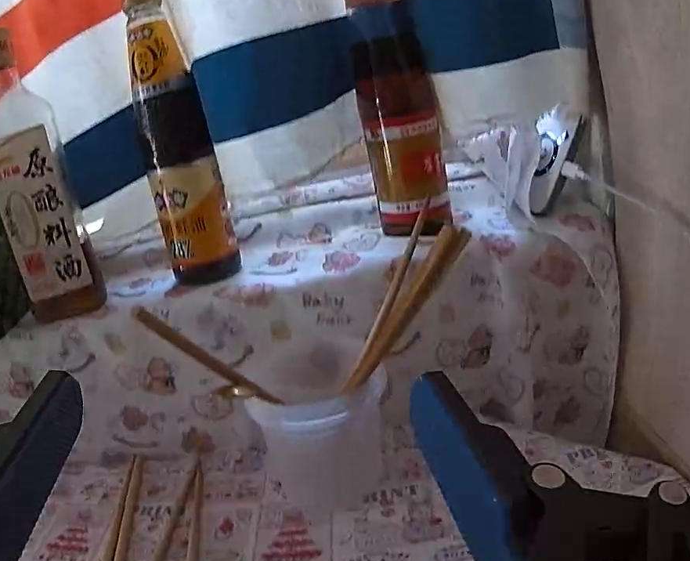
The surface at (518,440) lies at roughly 0.363 metres from the camera.
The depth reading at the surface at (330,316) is 0.363 metres.
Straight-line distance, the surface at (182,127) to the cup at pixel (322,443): 0.251 metres.
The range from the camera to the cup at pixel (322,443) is 0.296 metres.
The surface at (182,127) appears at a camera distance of 0.338 metres.
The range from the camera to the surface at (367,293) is 0.363 metres.
